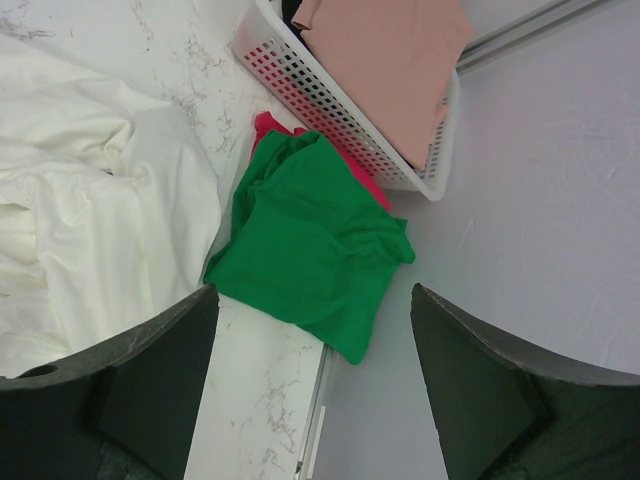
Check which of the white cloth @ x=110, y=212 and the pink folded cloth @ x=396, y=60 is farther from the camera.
the pink folded cloth
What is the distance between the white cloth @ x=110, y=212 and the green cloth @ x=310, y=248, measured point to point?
194 millimetres
